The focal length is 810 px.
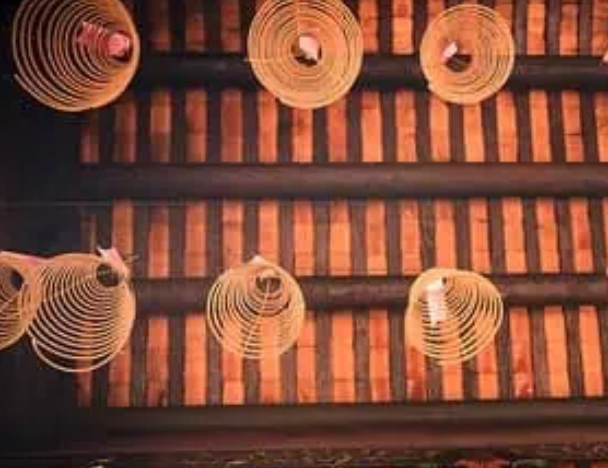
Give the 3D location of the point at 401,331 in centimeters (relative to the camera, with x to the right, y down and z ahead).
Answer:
(70, 70, 584)

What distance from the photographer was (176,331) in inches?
237

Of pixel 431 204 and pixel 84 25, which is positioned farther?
pixel 431 204

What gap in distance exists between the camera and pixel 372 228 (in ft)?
19.8

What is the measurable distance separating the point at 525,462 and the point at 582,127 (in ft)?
8.73

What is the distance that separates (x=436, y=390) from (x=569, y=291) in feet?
3.94

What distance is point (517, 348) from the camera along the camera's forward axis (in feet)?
18.7

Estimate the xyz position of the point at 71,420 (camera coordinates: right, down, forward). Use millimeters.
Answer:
(-1583, 1297, 5833)

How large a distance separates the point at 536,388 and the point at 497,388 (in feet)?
0.96

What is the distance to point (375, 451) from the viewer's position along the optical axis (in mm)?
4804

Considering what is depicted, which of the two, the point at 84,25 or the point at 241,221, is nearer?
the point at 84,25

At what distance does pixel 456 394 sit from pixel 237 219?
2035 millimetres

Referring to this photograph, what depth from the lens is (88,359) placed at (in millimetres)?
5038

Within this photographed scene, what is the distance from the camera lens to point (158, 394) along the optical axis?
19.5ft

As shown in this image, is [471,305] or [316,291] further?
[316,291]

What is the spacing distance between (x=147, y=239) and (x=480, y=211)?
242 centimetres

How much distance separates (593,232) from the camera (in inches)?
230

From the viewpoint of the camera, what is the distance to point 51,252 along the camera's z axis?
20.0ft

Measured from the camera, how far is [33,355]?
557 centimetres

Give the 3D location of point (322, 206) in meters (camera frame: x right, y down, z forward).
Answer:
(0.14, -0.20, 6.11)

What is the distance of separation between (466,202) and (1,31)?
3198 millimetres
